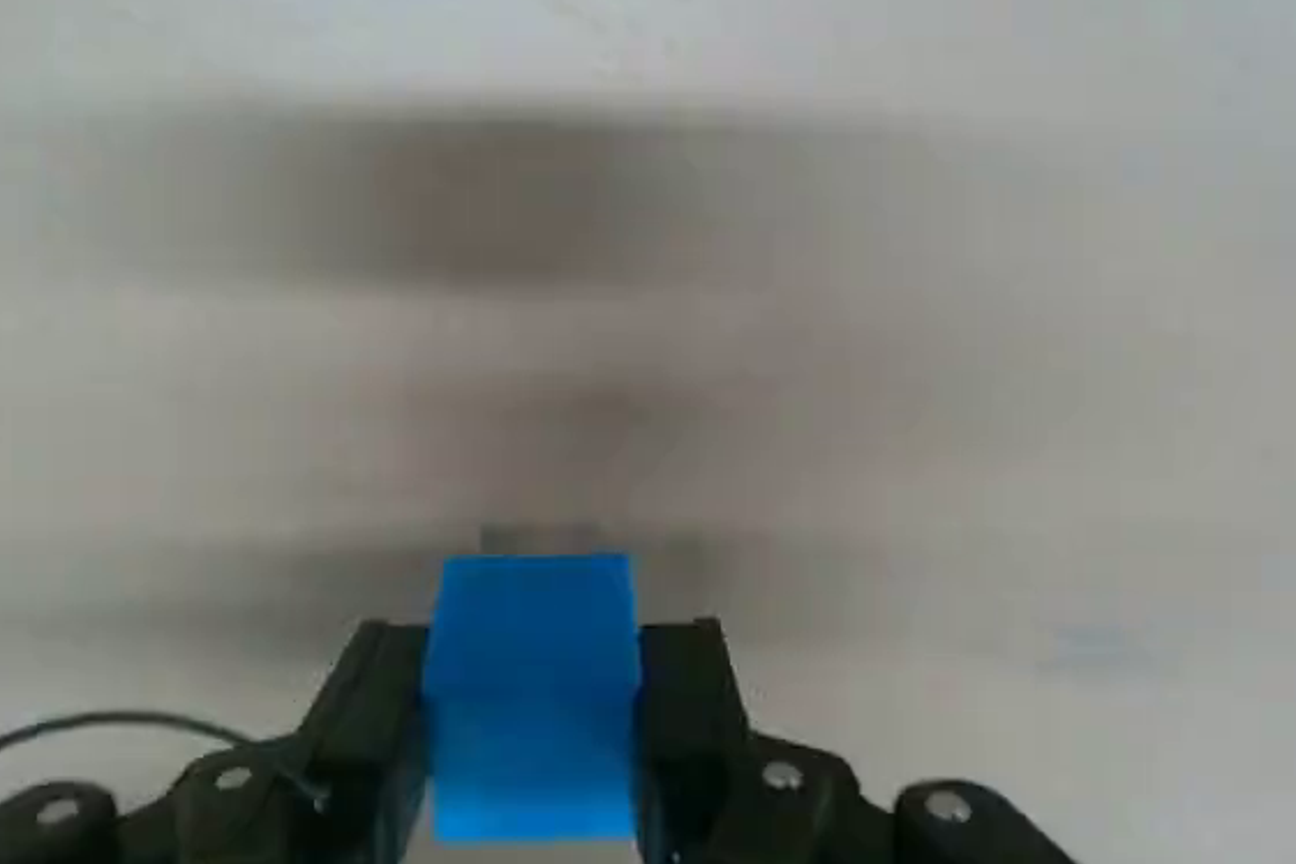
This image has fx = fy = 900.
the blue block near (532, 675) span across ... 2.8 cm
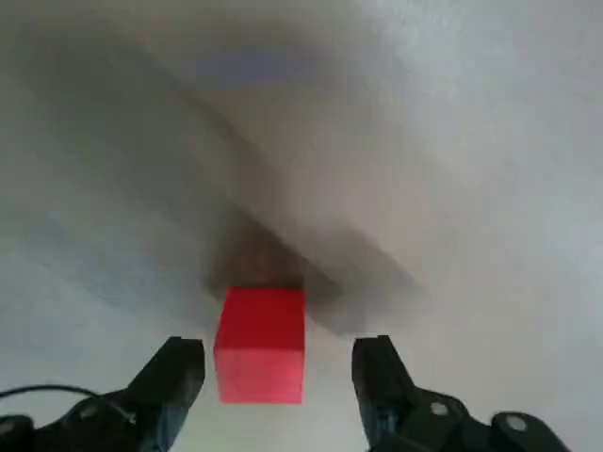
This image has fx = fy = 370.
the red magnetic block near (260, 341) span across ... 3.2 cm
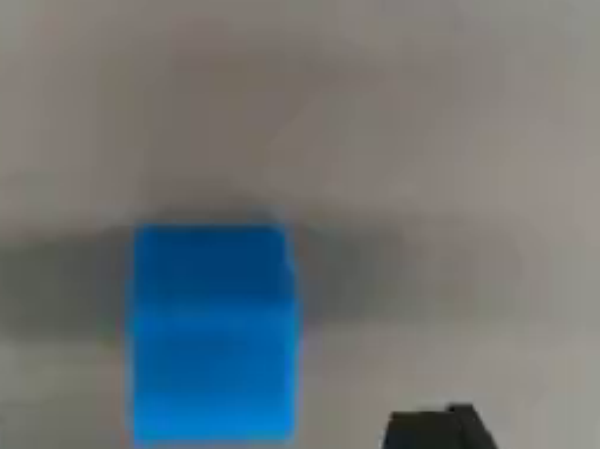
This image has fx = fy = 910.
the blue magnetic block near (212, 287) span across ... 3.5 cm
